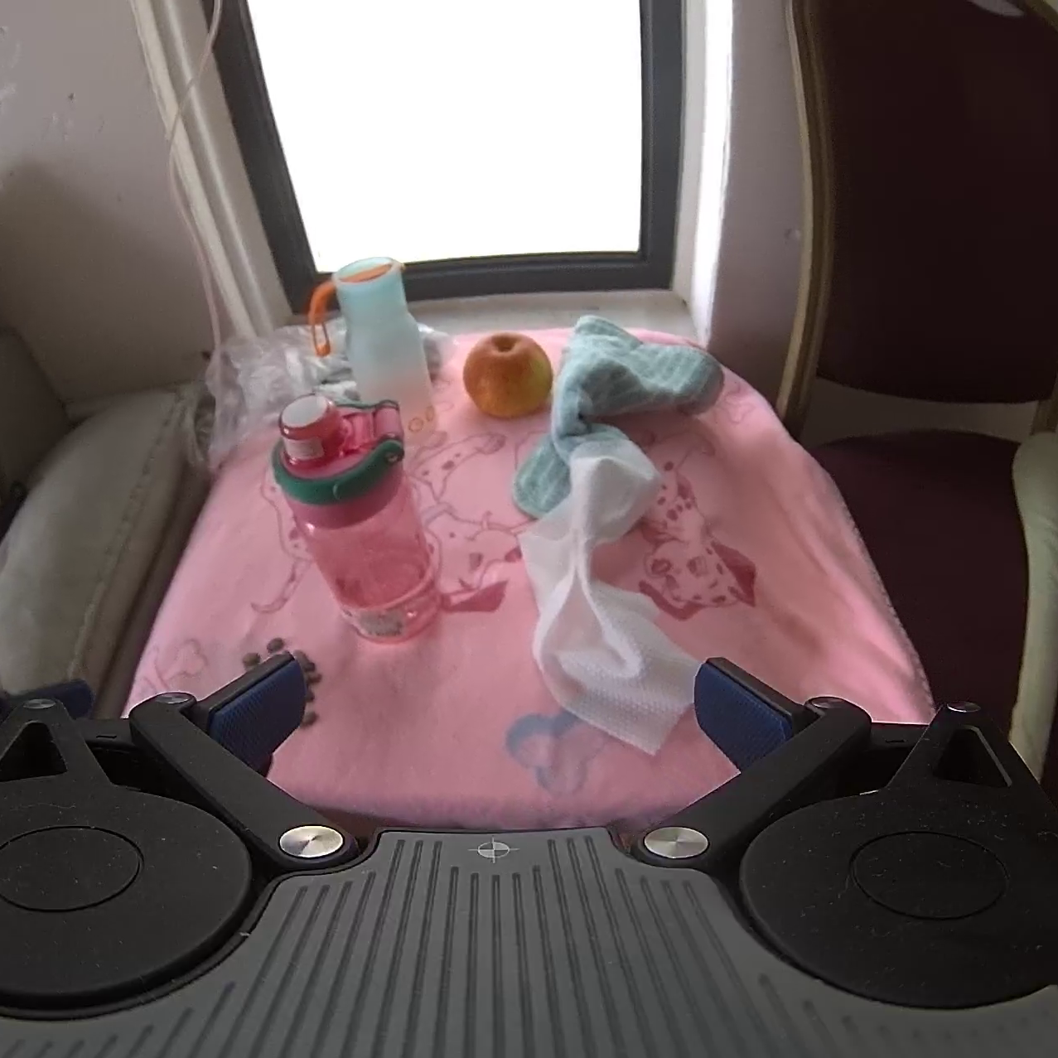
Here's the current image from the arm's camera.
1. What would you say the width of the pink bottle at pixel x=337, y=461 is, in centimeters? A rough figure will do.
Somewhere near 7 cm.
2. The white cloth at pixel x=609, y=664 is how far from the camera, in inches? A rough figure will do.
I'd estimate 15 in.
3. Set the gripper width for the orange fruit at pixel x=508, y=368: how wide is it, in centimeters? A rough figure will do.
Close to 8 cm.
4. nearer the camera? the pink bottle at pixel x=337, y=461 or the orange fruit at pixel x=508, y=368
The pink bottle sits closer.
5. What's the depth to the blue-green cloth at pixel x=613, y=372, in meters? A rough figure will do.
I'd estimate 0.50 m.
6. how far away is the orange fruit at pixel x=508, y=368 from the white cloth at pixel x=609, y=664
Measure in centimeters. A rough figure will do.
Best guess: 27 cm.
